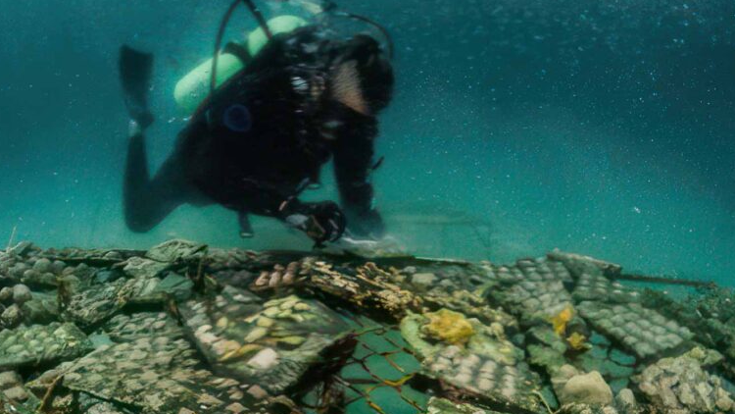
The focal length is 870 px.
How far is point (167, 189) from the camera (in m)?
2.56
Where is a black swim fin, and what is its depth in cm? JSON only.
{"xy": [136, 82], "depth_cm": 250.2}
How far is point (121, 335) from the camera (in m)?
2.53
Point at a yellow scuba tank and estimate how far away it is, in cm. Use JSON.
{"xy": [226, 65], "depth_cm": 248.9}
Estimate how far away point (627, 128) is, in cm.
249.7
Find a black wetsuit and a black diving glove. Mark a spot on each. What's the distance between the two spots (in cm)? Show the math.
Black wetsuit: at (268, 143), depth ≈ 249.4 cm
Black diving glove: at (316, 220), depth ≈ 256.1 cm
Offset across the image ≈ 25.4 cm
Depth offset = 256.1 - 249.4 = 6.7 cm
Straight-line distance = √(offset across the image² + depth offset²) = √(25.4² + 6.7²) = 26.3 cm
